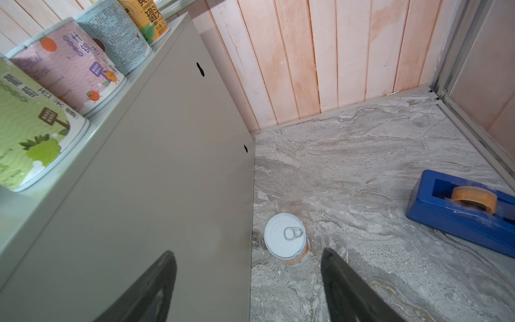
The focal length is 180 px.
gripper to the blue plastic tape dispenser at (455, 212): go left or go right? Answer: Right.
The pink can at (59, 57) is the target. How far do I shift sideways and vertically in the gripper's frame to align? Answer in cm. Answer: 15.8 centimetres left, 9.1 centimetres up.
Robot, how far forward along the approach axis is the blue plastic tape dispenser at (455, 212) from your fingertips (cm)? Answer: Approx. 12.4 centimetres.
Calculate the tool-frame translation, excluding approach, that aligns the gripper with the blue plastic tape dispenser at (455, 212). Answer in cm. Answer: 29.2 centimetres right, 8.7 centimetres down.
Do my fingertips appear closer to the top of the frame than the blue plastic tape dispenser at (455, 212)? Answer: No.
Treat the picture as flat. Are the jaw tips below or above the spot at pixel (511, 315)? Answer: Above.
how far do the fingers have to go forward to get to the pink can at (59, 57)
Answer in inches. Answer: Approx. 4.6 inches.
